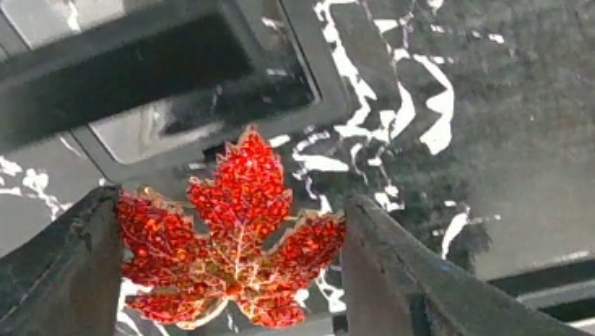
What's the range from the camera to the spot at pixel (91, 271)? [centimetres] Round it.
Around 11 cm.
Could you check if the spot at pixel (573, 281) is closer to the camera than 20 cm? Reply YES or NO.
NO.
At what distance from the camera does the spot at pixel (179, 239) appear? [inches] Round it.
Around 5 in.
